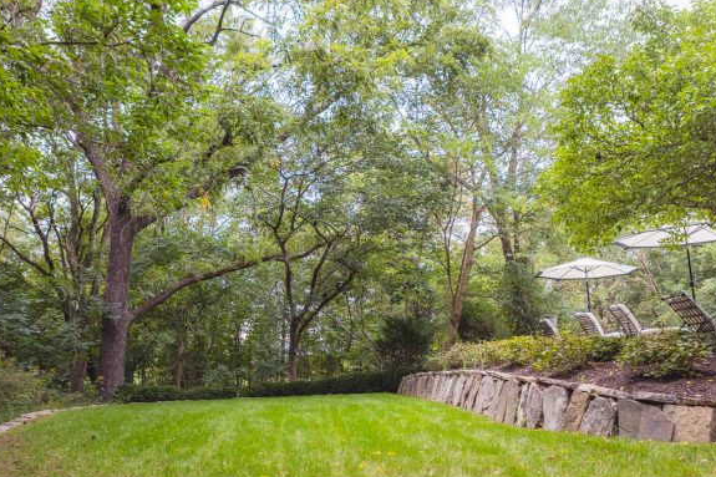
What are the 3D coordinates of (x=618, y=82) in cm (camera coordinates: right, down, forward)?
(304, -182, 577)

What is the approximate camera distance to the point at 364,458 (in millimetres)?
4144

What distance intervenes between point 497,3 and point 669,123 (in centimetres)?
1256

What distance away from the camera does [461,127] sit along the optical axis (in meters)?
13.2

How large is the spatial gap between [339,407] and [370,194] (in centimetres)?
514

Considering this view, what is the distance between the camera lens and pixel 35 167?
211 inches

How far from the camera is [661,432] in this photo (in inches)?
151

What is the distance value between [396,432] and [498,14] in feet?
48.3

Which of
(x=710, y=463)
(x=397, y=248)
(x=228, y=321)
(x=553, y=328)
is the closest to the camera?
(x=710, y=463)

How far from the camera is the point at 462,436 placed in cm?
481

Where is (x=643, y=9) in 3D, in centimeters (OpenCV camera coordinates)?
(418, -337, 725)

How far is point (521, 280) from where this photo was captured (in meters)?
13.5

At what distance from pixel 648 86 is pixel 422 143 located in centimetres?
742

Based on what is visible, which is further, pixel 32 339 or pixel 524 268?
pixel 524 268

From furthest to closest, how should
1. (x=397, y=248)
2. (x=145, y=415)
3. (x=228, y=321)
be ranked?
(x=228, y=321), (x=397, y=248), (x=145, y=415)

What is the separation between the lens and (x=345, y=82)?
8601 mm

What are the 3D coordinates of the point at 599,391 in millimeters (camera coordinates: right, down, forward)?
(2186, 1389, 4442)

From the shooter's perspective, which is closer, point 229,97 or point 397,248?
point 229,97

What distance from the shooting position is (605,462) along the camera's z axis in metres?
3.45

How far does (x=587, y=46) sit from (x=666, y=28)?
327 inches

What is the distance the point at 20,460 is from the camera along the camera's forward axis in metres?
4.70

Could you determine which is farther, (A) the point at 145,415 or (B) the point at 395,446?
(A) the point at 145,415

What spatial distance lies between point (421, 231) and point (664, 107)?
22.6ft
